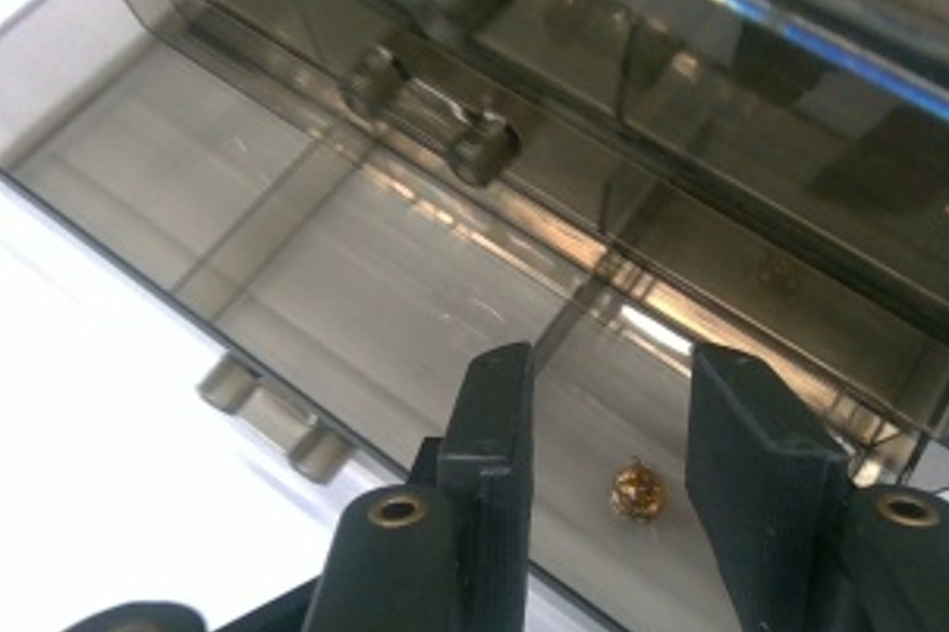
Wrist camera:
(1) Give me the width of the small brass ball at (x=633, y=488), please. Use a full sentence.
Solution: From the image, the width of the small brass ball at (x=633, y=488) is estimated at 1.3 centimeters.
